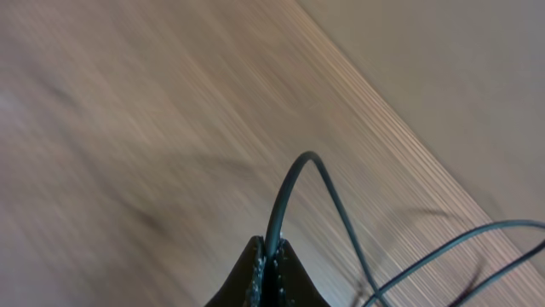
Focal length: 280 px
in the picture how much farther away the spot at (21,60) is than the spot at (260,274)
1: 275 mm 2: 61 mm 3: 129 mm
3
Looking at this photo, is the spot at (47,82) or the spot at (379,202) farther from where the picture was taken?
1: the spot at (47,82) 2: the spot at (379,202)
2
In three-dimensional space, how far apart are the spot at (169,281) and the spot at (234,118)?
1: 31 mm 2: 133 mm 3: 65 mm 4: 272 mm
2
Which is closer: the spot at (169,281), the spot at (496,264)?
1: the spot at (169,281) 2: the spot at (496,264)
1
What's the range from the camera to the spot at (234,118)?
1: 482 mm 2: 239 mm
2
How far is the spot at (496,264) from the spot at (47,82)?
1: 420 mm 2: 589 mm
1
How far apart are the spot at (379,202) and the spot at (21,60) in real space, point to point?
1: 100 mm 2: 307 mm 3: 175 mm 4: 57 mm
2
